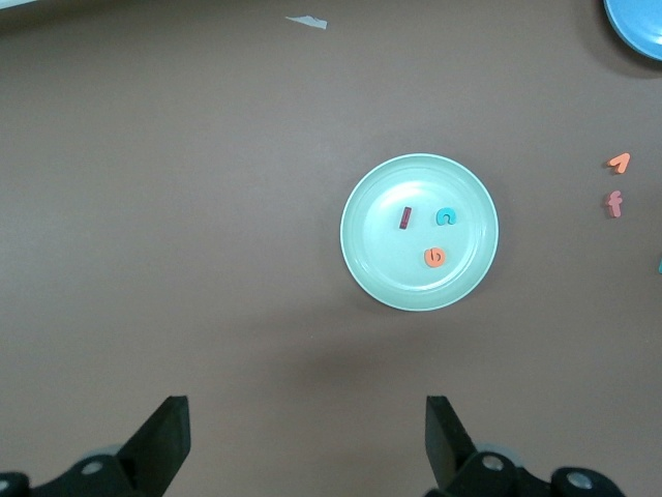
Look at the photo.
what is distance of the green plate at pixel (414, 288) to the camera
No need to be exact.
52 cm.

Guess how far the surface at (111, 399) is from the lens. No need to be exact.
56 cm.

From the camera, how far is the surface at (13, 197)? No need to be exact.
54 cm.

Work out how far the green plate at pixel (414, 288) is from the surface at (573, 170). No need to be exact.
26 cm.

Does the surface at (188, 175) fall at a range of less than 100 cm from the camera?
Yes.

